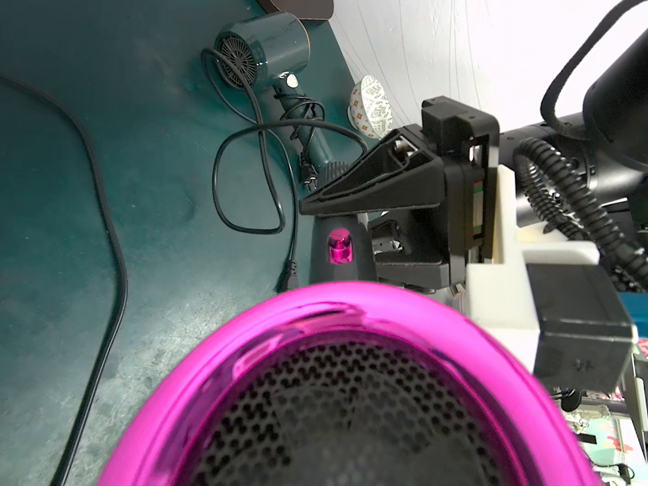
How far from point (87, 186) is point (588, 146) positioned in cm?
36.3

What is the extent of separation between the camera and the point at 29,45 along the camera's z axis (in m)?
0.250

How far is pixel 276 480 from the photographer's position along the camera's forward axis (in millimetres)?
60

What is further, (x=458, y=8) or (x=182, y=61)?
(x=458, y=8)

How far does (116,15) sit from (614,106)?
0.404 metres

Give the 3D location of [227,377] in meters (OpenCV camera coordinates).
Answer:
(-0.020, 0.026, 0.069)

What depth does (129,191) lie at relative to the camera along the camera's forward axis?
0.961 feet

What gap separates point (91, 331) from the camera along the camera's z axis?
0.867 feet

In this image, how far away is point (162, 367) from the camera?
0.299 metres

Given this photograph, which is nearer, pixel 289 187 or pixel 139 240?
pixel 139 240

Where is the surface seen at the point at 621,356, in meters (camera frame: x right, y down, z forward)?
(0.098, 0.035, 0.097)

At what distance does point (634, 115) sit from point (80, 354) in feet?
1.253

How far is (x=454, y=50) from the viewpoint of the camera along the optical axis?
1.882 feet

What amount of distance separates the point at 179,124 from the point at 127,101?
0.048m

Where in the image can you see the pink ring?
[343, 300]

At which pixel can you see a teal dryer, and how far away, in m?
[268,50], 0.356 m

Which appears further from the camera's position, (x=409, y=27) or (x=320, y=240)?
(x=409, y=27)

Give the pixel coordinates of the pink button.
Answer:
(338, 249)

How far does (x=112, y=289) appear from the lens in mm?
276

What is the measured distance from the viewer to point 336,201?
0.509 feet
